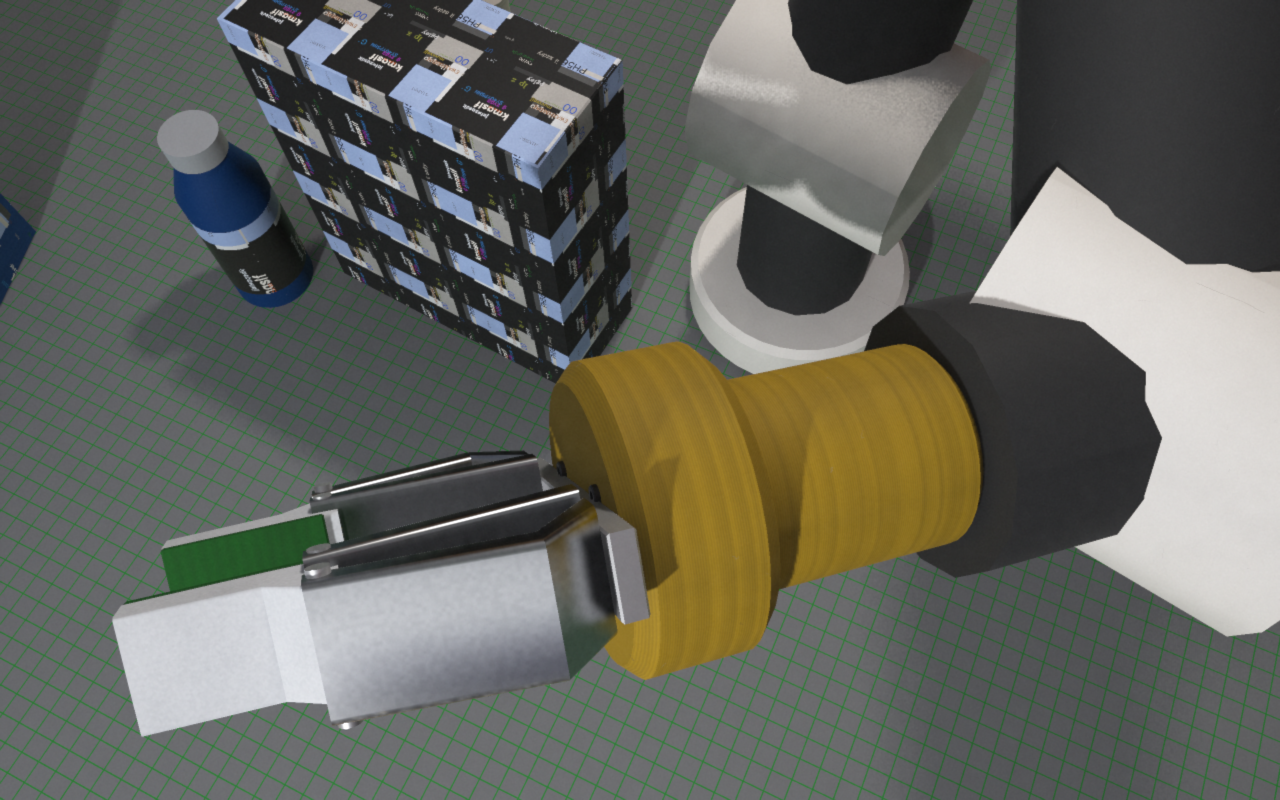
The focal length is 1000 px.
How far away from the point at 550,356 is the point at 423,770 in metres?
0.219

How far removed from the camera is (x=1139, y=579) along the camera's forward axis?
27.4cm

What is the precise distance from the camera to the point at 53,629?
0.517 metres

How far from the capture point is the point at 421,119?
411mm

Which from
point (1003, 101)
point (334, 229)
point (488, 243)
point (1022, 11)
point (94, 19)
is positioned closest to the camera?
point (1022, 11)

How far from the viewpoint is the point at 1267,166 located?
24.7 cm

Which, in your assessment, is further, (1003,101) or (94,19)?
(94,19)

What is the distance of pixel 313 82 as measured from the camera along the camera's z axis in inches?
17.08

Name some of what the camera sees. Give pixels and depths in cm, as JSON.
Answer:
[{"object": "box", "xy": [455, 162], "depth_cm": 42.6}]

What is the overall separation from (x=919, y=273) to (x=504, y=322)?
252mm

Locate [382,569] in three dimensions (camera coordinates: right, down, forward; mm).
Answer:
(-46, 30, 178)

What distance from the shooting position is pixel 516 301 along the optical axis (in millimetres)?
510

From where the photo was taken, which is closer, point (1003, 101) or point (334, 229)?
point (334, 229)

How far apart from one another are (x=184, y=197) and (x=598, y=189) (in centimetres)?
22.3

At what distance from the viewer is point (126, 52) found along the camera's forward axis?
2.276ft

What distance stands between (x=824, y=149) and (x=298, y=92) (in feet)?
0.767

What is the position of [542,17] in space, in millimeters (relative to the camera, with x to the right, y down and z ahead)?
(-68, -268, 703)

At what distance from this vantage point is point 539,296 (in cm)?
49.0
